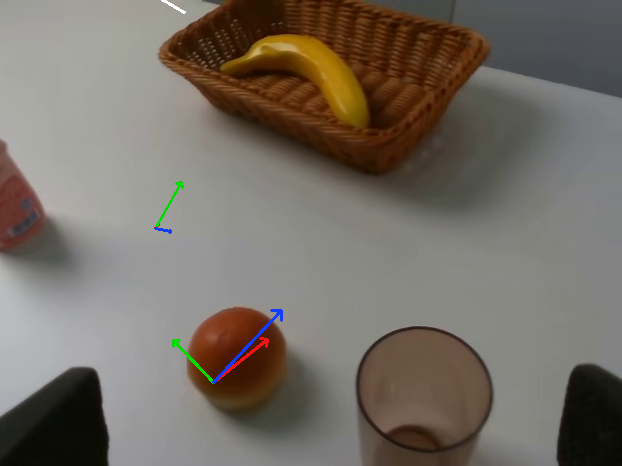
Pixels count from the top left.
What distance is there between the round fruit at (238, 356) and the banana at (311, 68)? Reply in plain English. The distance is about 343 millimetres.
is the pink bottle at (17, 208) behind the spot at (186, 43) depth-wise no
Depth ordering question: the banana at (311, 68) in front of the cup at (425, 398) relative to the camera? no
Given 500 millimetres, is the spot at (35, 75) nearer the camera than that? no
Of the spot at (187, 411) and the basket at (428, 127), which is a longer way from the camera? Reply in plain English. The basket at (428, 127) lies farther out.
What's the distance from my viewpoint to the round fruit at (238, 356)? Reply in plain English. Depth: 368 millimetres.
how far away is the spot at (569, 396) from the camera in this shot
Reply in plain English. The camera is 117 millimetres from the spot at (569, 396).
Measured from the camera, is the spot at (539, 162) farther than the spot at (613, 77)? no
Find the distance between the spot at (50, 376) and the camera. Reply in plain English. Maybe 425 millimetres.
